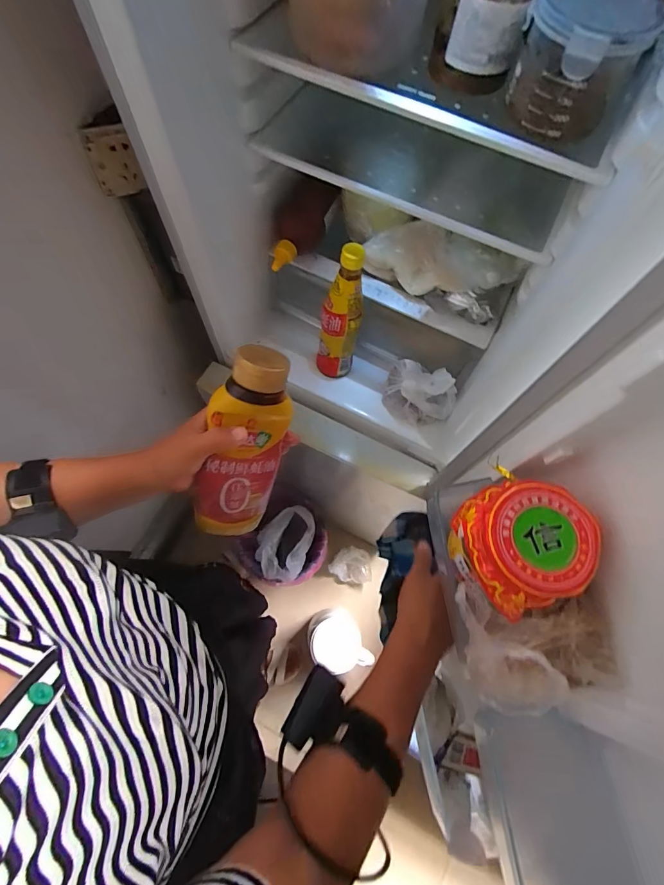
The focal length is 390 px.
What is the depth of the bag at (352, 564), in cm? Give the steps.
Endpoints: (327, 567), (371, 567)
True size: about 14.8 cm
Size in pixels = 371 - 327 = 44 px
Depth = focal length * true size / size in pixels = 390 * 14.8 / 44 = 131.2 cm
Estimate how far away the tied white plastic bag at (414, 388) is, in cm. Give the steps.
Endpoints: (382, 393), (457, 393)
True size: about 13.0 cm
Size in pixels = 457 - 382 = 75 px
Depth = focal length * true size / size in pixels = 390 * 13.0 / 75 = 67.6 cm
